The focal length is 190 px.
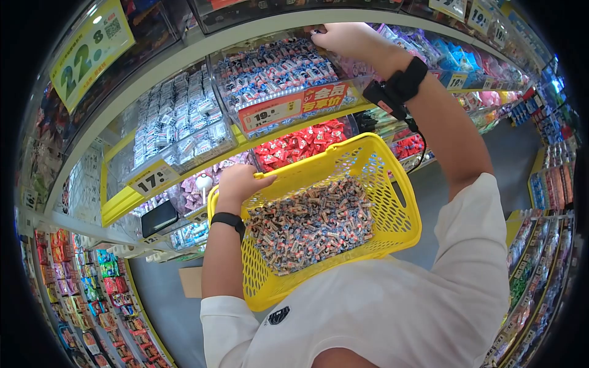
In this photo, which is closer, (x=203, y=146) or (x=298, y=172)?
(x=203, y=146)

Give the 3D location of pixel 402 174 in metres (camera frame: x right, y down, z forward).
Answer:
(0.251, -0.040, 0.421)

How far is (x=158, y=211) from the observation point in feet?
2.08

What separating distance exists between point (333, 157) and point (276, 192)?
0.18m

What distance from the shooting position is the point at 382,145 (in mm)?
439

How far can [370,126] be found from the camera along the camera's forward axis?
484mm

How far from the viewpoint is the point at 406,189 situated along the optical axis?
42.0 cm

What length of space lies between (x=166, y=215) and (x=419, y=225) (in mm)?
917

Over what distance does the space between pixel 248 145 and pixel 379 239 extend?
1.570 ft

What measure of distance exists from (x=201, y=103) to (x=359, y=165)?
0.48 m

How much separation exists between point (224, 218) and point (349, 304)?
10.86 inches

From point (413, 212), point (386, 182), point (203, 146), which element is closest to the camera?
point (203, 146)

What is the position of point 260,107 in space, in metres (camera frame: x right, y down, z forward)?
(-0.058, -0.118, 0.242)

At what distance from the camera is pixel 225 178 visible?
1.289 ft

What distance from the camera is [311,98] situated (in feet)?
0.89

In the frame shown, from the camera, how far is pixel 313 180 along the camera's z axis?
0.54m

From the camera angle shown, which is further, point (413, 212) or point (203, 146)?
point (413, 212)

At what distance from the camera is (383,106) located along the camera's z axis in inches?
9.23

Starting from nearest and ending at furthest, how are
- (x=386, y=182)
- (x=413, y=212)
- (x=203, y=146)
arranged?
1. (x=203, y=146)
2. (x=413, y=212)
3. (x=386, y=182)

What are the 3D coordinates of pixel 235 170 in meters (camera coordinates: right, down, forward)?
(-0.145, -0.045, 0.394)

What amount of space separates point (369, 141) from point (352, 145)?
5.1cm

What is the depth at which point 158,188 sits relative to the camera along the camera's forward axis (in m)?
0.28
